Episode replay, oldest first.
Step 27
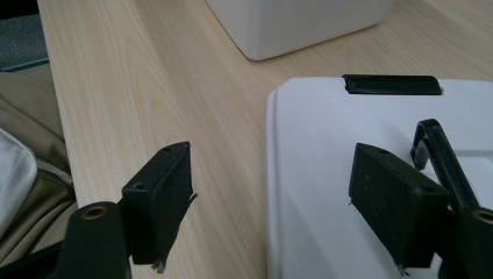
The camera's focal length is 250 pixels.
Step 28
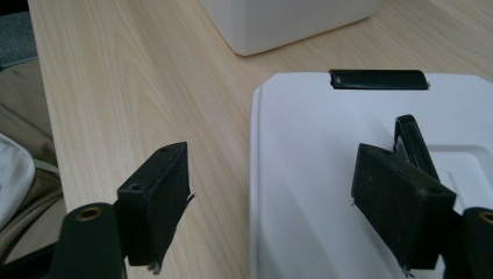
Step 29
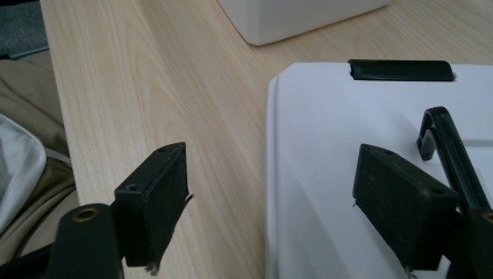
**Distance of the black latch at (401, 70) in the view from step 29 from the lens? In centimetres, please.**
17.0 centimeters

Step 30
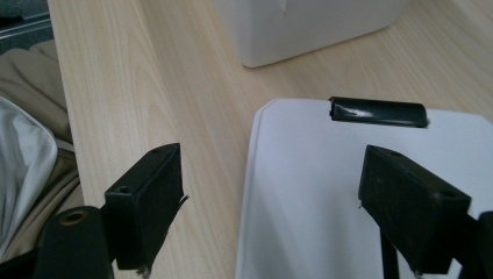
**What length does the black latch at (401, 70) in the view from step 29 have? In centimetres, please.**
6.8 centimeters

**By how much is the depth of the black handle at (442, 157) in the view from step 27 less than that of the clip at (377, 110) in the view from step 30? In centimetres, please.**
7.1 centimeters

